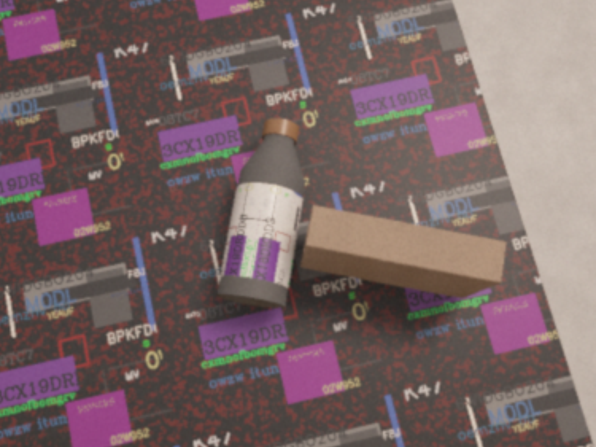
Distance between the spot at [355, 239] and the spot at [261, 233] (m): 0.08
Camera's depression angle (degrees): 76
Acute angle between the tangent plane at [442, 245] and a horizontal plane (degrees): 0
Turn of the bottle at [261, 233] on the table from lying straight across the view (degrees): 81
